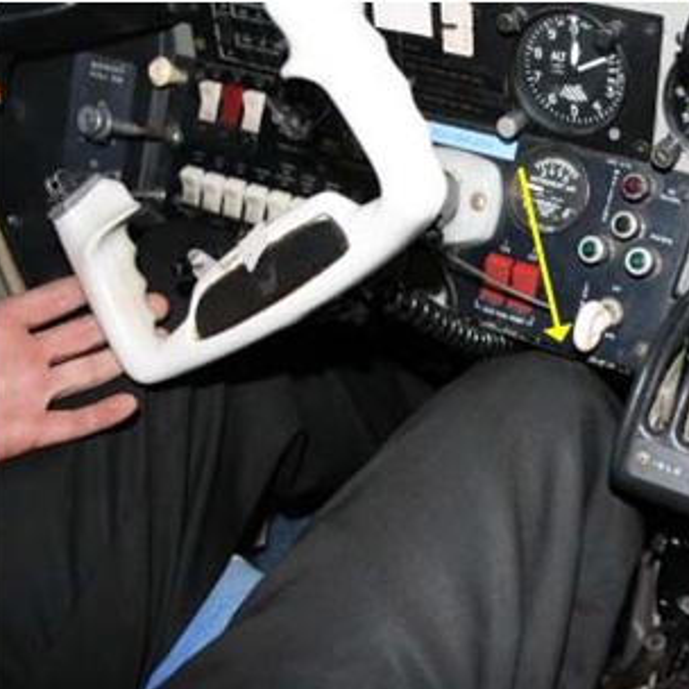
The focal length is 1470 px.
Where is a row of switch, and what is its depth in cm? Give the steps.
Pixel: (234, 196)
Endpoints: (182, 184), (302, 202)
Apparent span = sqrt((302 - 182)**2 + (202 - 184)**2) = 121 px
Actual span ~ 8.8 cm
Distance from the camera = focal length * actual span / apparent span = 1470 * 8.8 / 121 = 106.9 cm
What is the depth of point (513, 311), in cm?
100.3
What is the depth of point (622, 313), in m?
0.965
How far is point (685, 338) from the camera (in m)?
0.903
